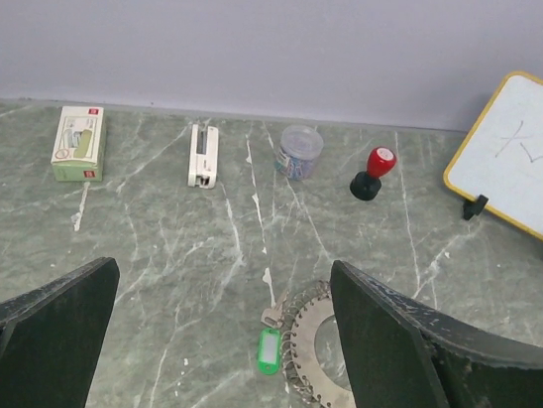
The white clip seen at (203,154) measures 3.6cm across.
The 3D distance between the small box seen at (79,143) and the whiteboard seen at (504,163) comes to 59.9cm.
Of the two, the whiteboard and the small box, the farther is the whiteboard.
Looking through the camera, the white clip seen at (203,154) is about 52.8cm away.
